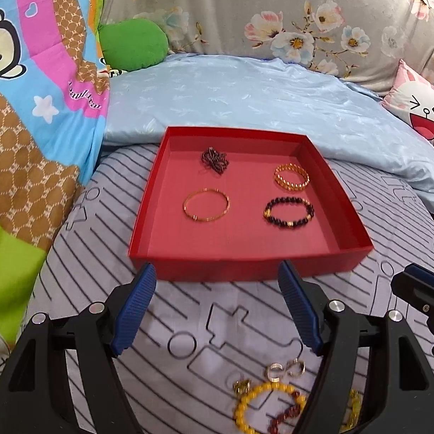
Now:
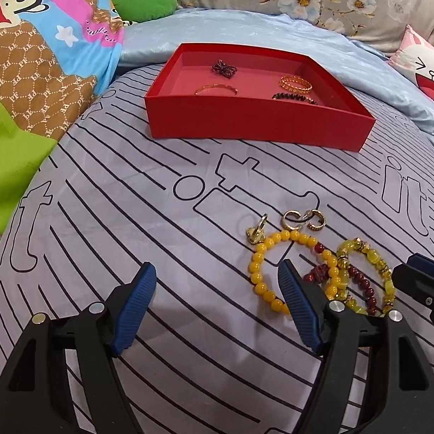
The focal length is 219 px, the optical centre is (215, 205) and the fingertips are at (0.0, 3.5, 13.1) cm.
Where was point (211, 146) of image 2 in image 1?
[201, 293]
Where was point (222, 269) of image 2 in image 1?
[213, 415]
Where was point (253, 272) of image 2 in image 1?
[238, 418]
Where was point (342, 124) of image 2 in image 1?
[337, 258]
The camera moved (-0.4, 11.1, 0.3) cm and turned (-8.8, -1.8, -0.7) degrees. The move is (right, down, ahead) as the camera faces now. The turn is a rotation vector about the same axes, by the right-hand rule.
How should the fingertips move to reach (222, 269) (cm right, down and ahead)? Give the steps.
In image 1: (213, 415)
Lens distortion: too large to triangulate
Depth by eye ≈ 13.9 cm
Right of the camera = (x - centre x) × depth / focal length = (222 - 215) × 13.9 / 219 = 0.4 cm
Down from the camera = (y - centre y) × depth / focal length = (269 - 205) × 13.9 / 219 = 4.1 cm
Offset = (right, down, depth) - fingertips = (0.4, 4.1, 13.9) - (0.0, 3.5, 13.1) = (0.4, 0.6, 0.8) cm
Would closing now pinch that exact spot? maybe
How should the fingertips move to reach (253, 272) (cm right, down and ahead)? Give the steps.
In image 1: (238, 418)
Lens distortion: too large to triangulate
Depth by eye ≈ 13.5 cm
Right of the camera ≈ 2.5 cm
Down from the camera ≈ 4.3 cm
Offset = (right, down, depth) - fingertips = (2.5, 4.3, 13.5) - (0.0, 3.5, 13.1) = (2.5, 0.8, 0.4) cm
Would closing now pinch that exact spot? maybe
